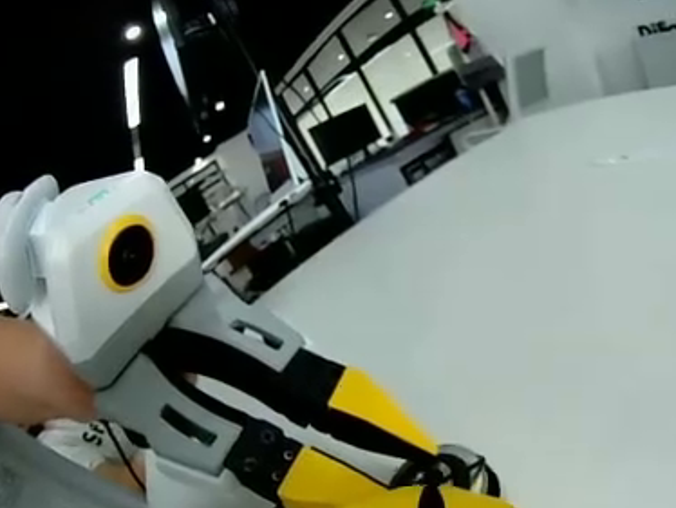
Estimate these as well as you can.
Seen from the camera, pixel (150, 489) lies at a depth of 27 cm.
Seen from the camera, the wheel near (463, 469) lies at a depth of 12 cm.
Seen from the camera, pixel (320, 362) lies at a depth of 15 cm.
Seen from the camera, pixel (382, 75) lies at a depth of 377 cm.
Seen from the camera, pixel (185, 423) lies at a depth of 13 cm.
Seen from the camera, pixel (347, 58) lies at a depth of 395 cm.
